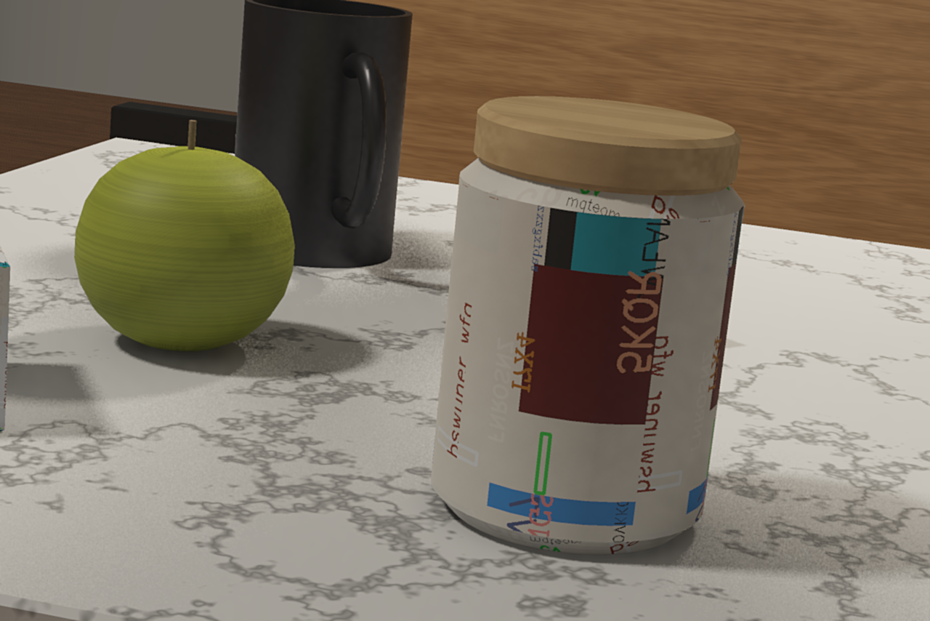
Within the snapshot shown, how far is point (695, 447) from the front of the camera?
1.682 feet

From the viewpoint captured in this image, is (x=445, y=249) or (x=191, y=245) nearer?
(x=191, y=245)

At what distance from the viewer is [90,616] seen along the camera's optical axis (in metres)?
0.443

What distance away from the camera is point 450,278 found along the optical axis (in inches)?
20.54

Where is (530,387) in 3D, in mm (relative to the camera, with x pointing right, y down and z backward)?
(17, 20, -496)

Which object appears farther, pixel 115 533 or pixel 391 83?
pixel 391 83

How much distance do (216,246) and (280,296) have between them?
0.039m

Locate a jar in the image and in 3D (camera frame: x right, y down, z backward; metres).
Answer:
[586,322], at (0.032, 0.003, -0.488)

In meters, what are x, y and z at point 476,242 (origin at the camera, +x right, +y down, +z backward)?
(0.003, -0.018, -0.502)

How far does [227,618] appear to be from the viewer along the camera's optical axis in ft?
1.467

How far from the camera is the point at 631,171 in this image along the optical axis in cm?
48.1

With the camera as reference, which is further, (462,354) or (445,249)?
(445,249)

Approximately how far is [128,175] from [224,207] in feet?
0.118

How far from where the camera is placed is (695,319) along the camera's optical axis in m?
0.498

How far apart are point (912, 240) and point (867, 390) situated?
60.1 centimetres

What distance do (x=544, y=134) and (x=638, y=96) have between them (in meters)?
0.827

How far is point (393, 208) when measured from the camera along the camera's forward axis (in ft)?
2.728

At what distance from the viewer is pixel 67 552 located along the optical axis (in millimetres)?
477
